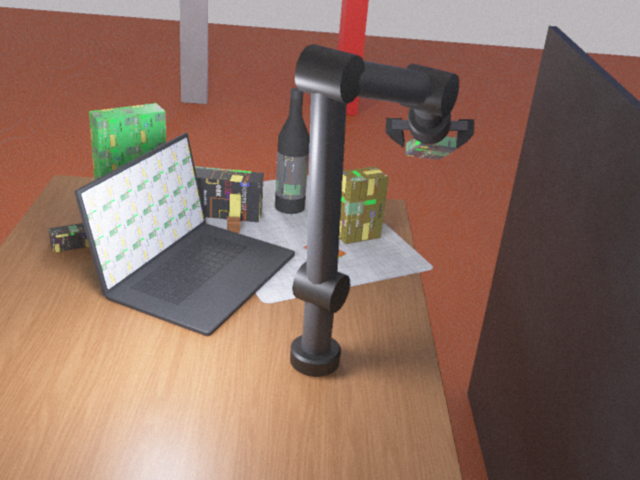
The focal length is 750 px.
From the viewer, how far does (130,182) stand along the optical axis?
149.7 cm

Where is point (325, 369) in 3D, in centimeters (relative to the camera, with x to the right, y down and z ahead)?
(0.9, 22.3, 130.3)

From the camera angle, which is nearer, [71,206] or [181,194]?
[181,194]

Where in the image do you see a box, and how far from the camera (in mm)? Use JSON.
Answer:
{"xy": [231, 193], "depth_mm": 1751}

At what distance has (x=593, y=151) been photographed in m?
1.42

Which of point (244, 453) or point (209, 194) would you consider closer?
point (244, 453)

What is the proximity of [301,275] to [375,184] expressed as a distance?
0.49 metres

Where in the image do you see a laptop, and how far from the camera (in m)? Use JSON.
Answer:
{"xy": [170, 243], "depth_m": 1.624}

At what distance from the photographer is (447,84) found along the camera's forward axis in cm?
114.3

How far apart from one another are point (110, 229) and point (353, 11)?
292.8cm

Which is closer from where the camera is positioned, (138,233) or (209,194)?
(138,233)

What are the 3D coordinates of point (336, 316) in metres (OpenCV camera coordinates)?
(0.032, 0.149, 1.475)

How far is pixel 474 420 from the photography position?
2.17m

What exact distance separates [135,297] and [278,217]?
0.47m

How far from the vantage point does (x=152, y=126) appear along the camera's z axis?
5.699 feet

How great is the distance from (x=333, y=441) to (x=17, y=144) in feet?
9.74

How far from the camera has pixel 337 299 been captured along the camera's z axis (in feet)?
4.10

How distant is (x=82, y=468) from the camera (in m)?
1.09

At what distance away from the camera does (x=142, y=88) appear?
4479mm
